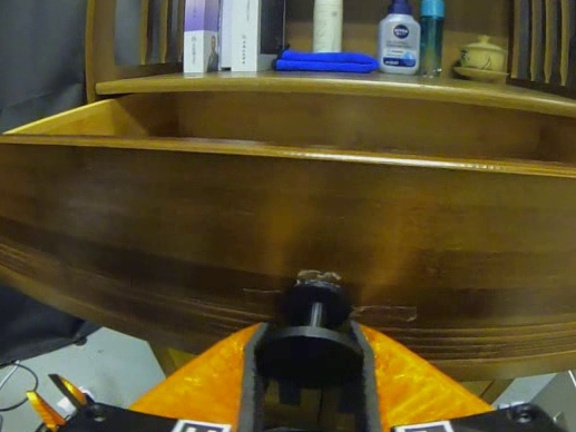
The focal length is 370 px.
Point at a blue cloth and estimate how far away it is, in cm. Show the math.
Location: (325, 61)
Endpoints: (274, 61), (377, 63)
Span in pixels = sqrt((377 - 274)**2 + (63 - 61)**2) = 103 px
Physical span ~ 13.2 cm
Depth = focal length * physical span / span in pixels = 370 * 13.2 / 103 = 47.4 cm
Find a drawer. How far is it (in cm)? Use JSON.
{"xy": [353, 237], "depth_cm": 13.9}
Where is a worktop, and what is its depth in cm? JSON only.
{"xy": [364, 88], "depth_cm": 28.3}
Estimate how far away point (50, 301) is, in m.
0.184
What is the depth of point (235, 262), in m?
0.149
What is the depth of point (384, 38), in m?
0.470
